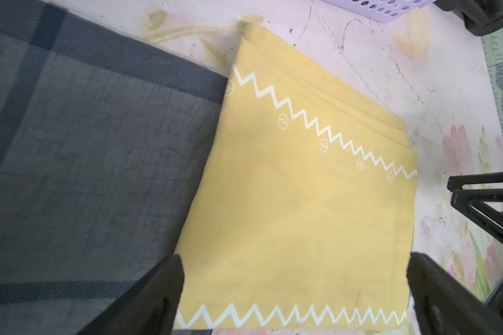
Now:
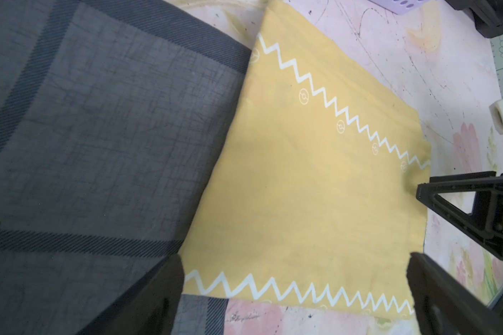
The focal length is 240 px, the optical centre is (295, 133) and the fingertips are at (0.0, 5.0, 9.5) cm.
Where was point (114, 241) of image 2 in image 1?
[93, 284]
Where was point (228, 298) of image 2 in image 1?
[210, 329]
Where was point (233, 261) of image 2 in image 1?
[214, 293]
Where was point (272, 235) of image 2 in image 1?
[253, 262]
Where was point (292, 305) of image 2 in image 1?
[276, 328]
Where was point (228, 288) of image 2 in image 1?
[210, 320]
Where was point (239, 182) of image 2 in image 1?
[218, 214]
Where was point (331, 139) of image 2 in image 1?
[314, 159]
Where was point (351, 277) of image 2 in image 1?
[336, 294]
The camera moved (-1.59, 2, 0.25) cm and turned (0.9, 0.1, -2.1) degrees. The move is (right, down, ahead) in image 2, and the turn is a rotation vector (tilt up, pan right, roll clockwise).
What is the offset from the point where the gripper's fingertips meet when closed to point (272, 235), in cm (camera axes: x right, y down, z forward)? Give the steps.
Match in image 1: (253, 262)
Lens distortion: small
Corrected for the turn = (253, 262) rotated by (-0.9, -0.1, 2.1) degrees = (247, 265)
Disparity in y = 265 - 235 = 30 px
Pixels from centre = 265 - 133 = 132 px
Depth = (focal length · move down - pixels from centre · move ahead) / disparity = (240 · 2 - 132 · 0.25) / 30 = (480 - 33) / 30 = 447 / 30 = 14.9 cm
Right of the camera ≈ -1.5 cm
Down from the camera ≈ 5.9 cm
Offset = (right, down, depth) - fingertips = (-1.5, 5.9, 14.9) - (0.0, 5.0, 9.5) = (-1.5, 0.9, 5.4) cm
Would the fingertips close on that exact spot? no
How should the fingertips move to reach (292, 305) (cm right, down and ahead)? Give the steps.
Match in image 1: (276, 328)
Lens distortion: small, but non-square pixels can throw off triangulation
Depth ≈ 15.8 cm
Right of the camera ≈ -0.2 cm
Down from the camera ≈ 10.6 cm
Offset = (right, down, depth) - fingertips = (-0.2, 10.6, 15.8) - (0.0, 5.0, 9.5) = (-0.2, 5.6, 6.3) cm
Would the fingertips close on that exact spot? no
